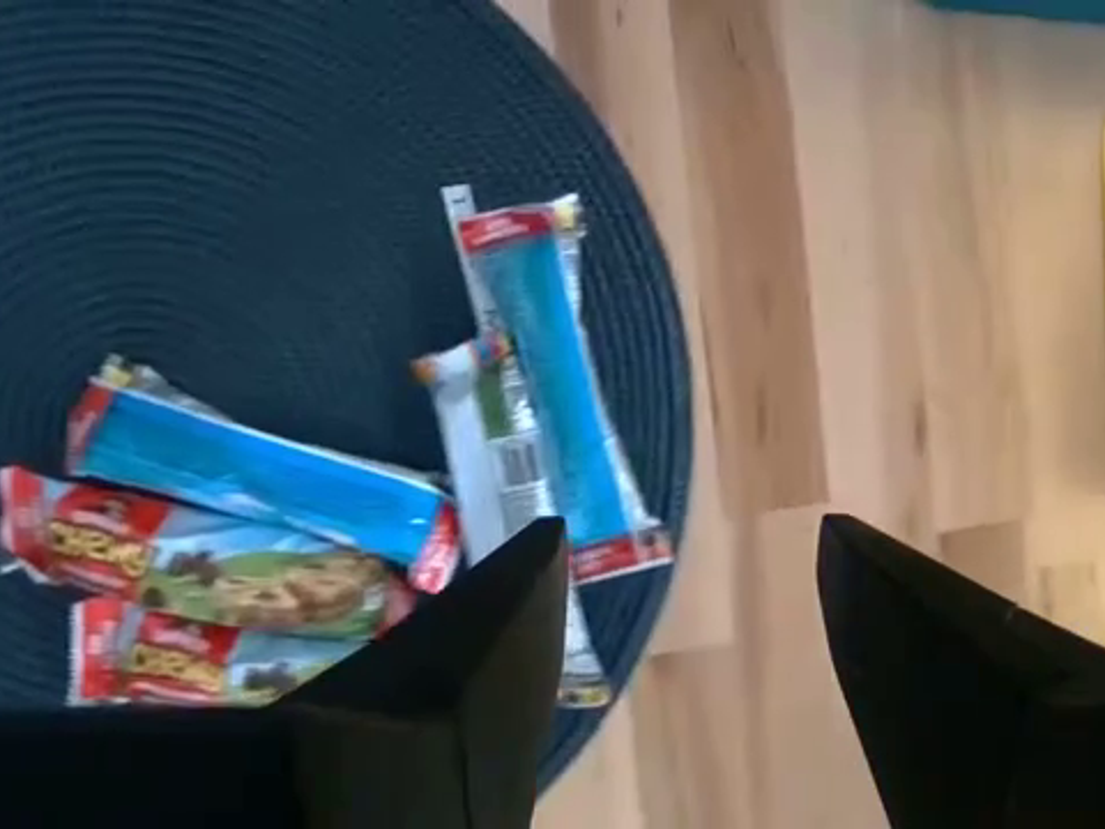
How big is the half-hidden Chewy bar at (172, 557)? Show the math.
Physical size ~ 12.9 cm
Endpoints: (0, 519), (397, 608)
Apparent size = sqrt((397 - 0)**2 + (608 - 519)**2) = 407 px
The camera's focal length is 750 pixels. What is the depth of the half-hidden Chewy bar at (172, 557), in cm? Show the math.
Depth = focal length * physical size / apparent size = 750 * 12.9 / 407 = 23.8 cm
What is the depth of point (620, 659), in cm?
27.7
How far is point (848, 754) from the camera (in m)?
0.294
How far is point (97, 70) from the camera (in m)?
0.246
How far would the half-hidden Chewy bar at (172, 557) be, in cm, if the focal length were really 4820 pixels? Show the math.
Depth = focal length * physical size / apparent size = 4820 * 12.9 / 407 = 152.8 cm
